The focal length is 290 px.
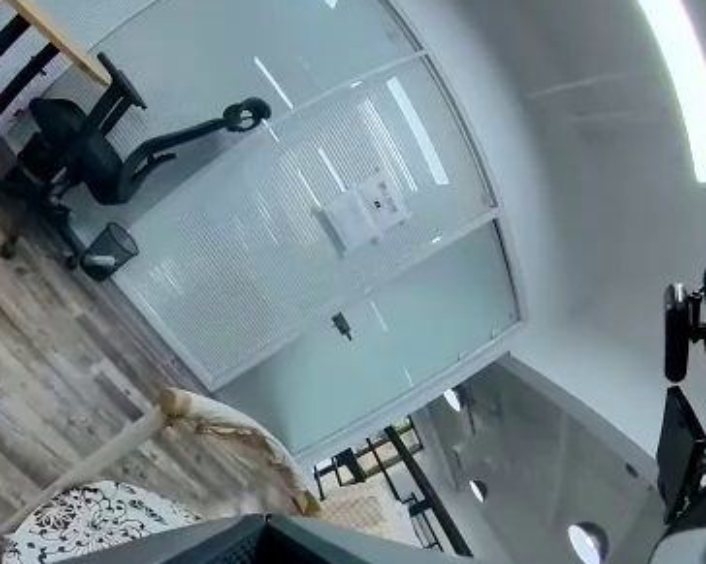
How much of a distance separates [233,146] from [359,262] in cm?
98.6

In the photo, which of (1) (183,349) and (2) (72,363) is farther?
(1) (183,349)

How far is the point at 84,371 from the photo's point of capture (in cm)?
77.7

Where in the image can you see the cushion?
(72,530)

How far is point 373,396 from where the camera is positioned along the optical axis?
2167mm

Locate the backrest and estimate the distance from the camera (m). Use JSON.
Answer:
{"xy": [216, 431], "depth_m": 0.298}

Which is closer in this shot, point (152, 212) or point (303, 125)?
point (152, 212)

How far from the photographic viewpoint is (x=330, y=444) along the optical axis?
6.846ft

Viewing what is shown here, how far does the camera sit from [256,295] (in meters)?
1.730

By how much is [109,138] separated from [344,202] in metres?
1.361

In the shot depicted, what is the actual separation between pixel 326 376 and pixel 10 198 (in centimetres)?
218.6

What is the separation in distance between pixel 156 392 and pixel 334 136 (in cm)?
169.8

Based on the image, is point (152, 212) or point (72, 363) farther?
point (152, 212)

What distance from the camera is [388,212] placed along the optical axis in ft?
6.262

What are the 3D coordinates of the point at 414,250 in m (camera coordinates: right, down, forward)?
(0.389, -0.202, 2.015)

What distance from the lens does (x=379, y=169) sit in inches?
72.73

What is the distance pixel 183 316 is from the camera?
62.43 inches

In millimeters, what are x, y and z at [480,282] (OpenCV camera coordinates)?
(927, -28, 2255)

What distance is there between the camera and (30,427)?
429 millimetres
